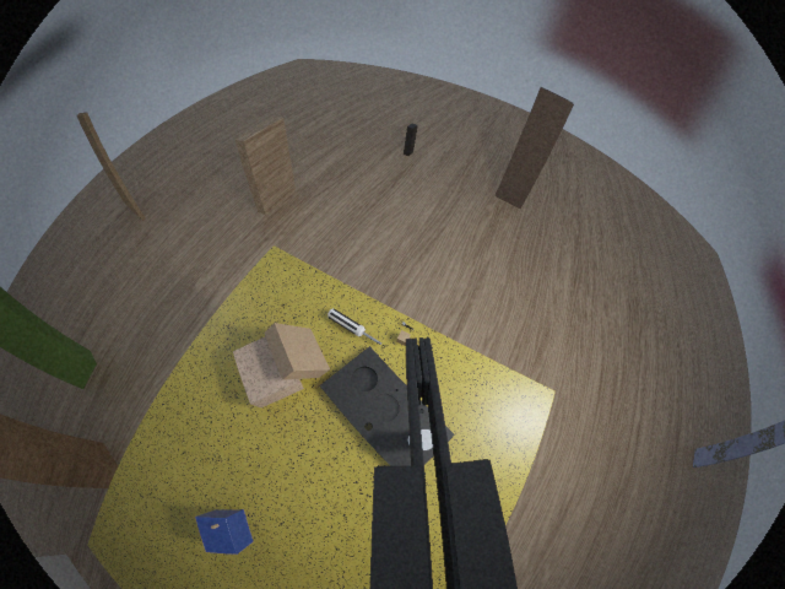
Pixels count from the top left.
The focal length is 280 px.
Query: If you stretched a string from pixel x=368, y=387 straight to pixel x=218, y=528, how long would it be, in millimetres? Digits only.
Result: 359
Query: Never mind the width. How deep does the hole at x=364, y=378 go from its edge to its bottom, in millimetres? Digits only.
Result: 9
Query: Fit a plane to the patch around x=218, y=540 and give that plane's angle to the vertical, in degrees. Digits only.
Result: 90
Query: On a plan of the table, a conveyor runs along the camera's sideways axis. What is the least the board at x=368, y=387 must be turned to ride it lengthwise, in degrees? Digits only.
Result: 47
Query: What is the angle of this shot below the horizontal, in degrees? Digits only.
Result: 60
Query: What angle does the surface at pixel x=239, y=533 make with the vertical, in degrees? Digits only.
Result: 0
